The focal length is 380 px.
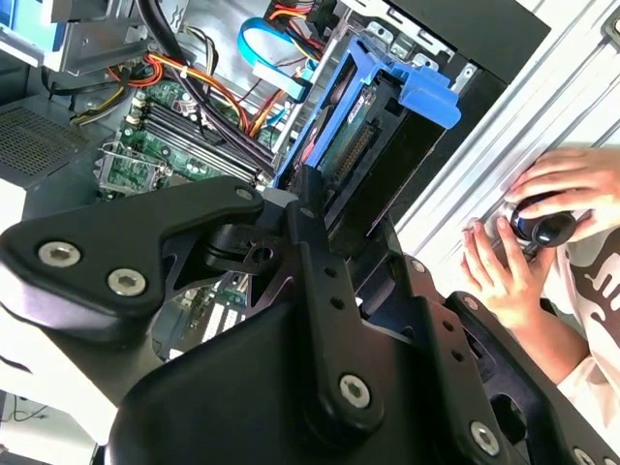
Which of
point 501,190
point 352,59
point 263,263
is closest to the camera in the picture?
point 263,263

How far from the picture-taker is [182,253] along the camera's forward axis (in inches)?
3.93

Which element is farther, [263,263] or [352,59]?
[352,59]

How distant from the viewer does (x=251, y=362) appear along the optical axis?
68mm

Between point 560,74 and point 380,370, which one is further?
point 560,74

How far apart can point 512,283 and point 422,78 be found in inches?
16.83

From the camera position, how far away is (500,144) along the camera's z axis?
0.425 meters

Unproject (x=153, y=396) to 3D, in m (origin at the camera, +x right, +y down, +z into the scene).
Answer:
(-0.023, 0.024, 0.055)

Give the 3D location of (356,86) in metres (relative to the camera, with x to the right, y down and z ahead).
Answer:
(0.018, -0.054, 0.145)

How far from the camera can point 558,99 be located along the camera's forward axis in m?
0.398

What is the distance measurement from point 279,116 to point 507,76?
0.191m

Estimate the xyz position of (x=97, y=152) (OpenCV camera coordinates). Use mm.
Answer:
(-223, -82, 402)

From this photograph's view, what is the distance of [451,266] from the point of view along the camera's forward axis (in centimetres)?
51.3

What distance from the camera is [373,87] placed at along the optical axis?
0.435ft

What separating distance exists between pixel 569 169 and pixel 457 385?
419 mm

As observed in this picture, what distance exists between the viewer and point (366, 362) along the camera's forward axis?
0.234 ft

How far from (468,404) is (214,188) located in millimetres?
80

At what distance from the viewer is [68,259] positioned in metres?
0.065

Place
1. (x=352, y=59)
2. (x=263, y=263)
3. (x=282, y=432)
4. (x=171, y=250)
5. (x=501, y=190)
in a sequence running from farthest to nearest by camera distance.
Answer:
(x=501, y=190)
(x=352, y=59)
(x=263, y=263)
(x=171, y=250)
(x=282, y=432)

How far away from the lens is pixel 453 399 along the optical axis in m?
0.073

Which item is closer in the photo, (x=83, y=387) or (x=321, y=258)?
(x=83, y=387)

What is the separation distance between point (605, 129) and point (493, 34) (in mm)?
292

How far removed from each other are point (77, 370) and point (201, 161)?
390mm
